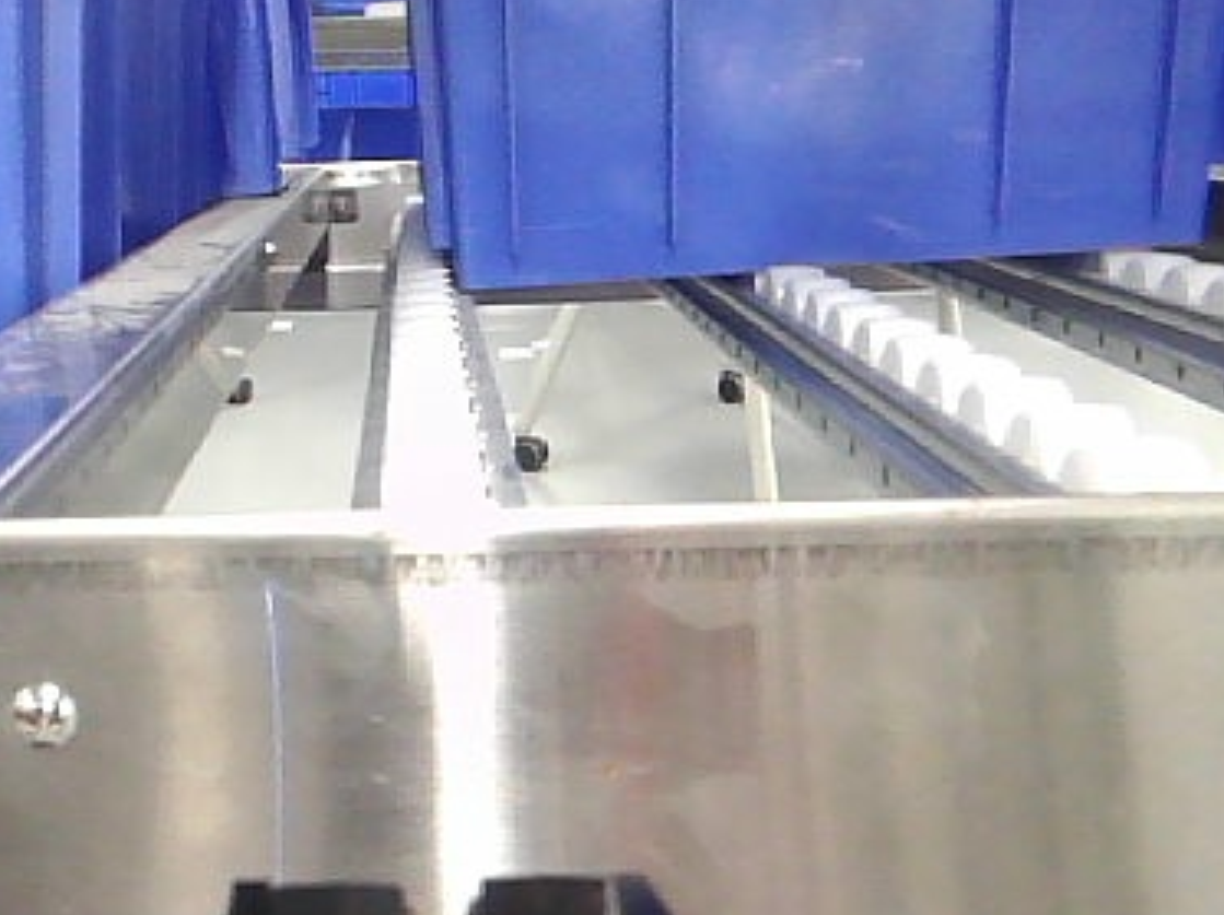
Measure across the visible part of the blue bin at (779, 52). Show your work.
Physical size: about 33.6 cm
Edges: (415, 52), (1222, 52)
Size in pixels = 1222 - 415 = 807 px
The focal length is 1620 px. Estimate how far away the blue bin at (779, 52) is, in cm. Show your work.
Distance = focal length * physical size / size in pixels = 1620 * 33.6 / 807 = 67.4 cm
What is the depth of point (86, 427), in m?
0.327
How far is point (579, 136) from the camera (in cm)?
68.8
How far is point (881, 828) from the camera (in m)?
0.227
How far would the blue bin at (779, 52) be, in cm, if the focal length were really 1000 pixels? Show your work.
Distance = focal length * physical size / size in pixels = 1000 * 33.6 / 807 = 41.6 cm
